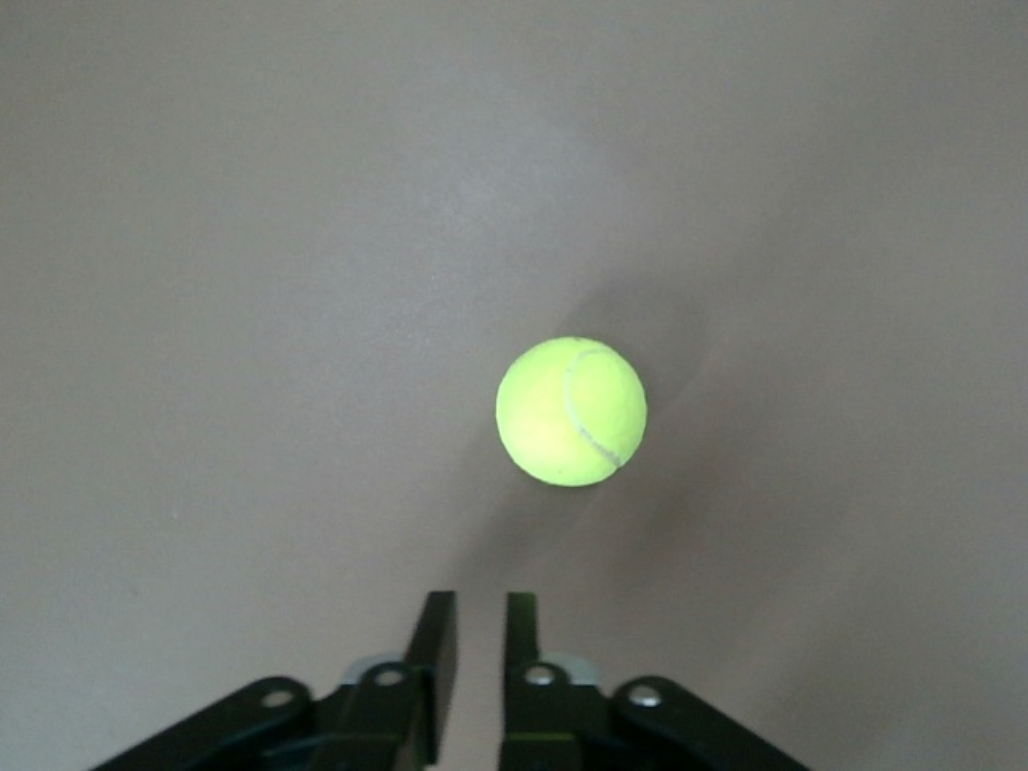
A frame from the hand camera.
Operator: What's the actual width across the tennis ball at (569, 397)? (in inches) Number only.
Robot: 2.5
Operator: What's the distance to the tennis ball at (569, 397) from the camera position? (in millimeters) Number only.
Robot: 252
